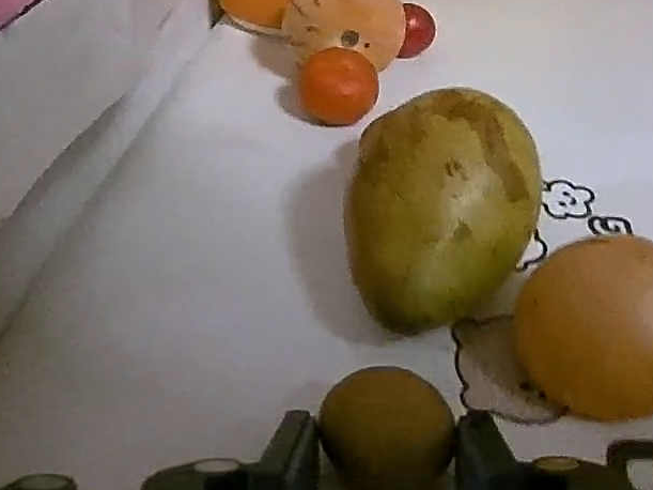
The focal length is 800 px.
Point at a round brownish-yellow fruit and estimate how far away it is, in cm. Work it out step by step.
Position in the image: (612, 321)
Edges: (611, 236), (611, 420)
Apparent size = 420 − 236 = 184 px
Physical size ≈ 4.3 cm
Depth = focal length × physical size ÷ apparent size = 800 × 4.3 ÷ 184 = 18.7 cm
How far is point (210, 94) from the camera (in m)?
0.31
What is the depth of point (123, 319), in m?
0.20
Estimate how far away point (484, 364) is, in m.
0.20
